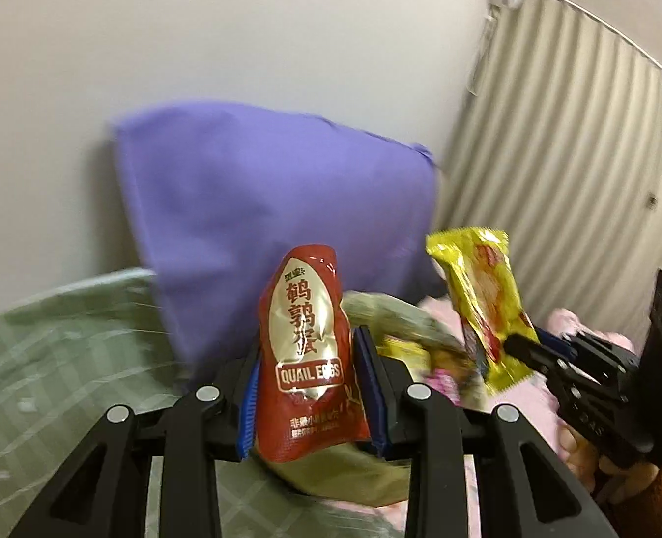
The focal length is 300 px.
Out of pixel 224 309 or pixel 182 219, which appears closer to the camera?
pixel 182 219

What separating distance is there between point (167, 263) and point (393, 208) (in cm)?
51.1

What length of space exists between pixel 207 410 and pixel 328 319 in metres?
0.052

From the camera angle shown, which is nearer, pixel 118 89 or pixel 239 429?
pixel 239 429

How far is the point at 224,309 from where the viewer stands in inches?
12.04

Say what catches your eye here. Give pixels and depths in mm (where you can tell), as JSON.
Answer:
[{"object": "yellow wrapper", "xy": [487, 305], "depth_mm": 188}, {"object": "beige curtain", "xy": [561, 172], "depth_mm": 1402}, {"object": "red quail-egg packet", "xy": [307, 344], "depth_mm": 98}, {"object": "olive bag", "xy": [354, 472], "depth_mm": 206}, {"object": "green checked bedspread", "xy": [20, 369]}]

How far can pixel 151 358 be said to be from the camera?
312 mm

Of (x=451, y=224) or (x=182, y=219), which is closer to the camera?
(x=182, y=219)

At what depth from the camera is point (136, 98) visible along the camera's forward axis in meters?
0.220

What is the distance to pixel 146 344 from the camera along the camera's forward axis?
0.307 metres

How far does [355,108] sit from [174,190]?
476 mm

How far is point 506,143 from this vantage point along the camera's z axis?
155.0 centimetres

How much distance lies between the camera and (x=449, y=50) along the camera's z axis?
3.063 ft

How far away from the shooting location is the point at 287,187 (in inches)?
13.40

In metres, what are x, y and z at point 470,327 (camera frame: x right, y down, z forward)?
(0.088, 0.036, 0.173)

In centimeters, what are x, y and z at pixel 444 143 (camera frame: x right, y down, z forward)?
(69.3, -75.3, 162.9)

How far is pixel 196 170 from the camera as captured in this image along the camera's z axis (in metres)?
0.271

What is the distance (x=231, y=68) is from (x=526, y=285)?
2.094m
